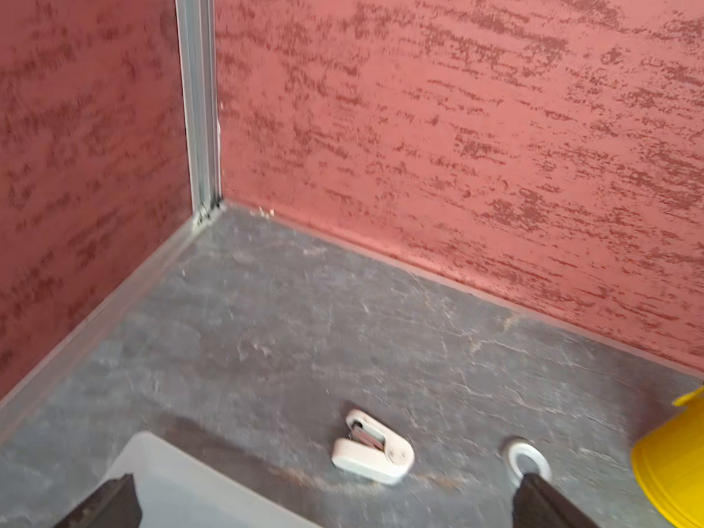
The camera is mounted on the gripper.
[request] How far apart, point to point, are the spot at pixel [167, 86] and the spot at pixel [251, 18]? Answer in m.
[reply] approximately 0.123 metres
[request] How far apart, point to point, are the spot at pixel [16, 481] and the spot at pixel [500, 490]? Answer in m.
[reply] approximately 0.412 metres
[request] How far apart, point to point, are the spot at pixel [393, 70] and the spot at pixel [649, 511]? Answer in m.
[reply] approximately 0.480 metres
[request] Please report the distance between the lens and the spot at pixel [251, 18]. Answer in m.
[reply] approximately 0.447 metres
[request] How far is the spot at pixel [167, 86] beyond the spot at pixel [500, 490] as seen from the camera? Answer in m.
[reply] approximately 0.089 metres
[request] Work out how far the spot at pixel [649, 511] is from the camera's viewpoint. Answer in m.
[reply] approximately 0.376 metres
